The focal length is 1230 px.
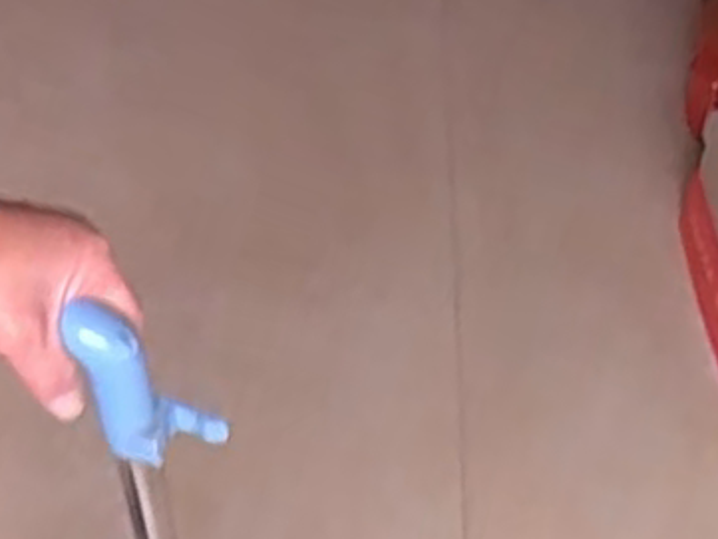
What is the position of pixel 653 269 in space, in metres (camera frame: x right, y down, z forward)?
(0.393, 0.000, 1.622)

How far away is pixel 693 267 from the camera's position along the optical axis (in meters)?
1.53

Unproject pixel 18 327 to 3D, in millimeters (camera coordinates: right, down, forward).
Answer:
(-128, 22, 472)

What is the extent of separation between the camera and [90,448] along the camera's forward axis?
127.6cm

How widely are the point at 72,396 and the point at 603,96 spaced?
4.639ft

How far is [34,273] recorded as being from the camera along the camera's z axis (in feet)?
1.56

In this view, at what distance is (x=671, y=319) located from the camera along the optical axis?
1529 millimetres

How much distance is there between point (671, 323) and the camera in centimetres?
152.0

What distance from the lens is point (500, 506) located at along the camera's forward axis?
1378 mm

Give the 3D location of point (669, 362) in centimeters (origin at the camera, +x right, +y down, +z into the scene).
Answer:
(37.6, 11.3, 146.9)

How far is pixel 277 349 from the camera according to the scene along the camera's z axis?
1.51m

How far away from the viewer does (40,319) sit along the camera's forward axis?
475mm

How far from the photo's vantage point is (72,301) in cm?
48.8
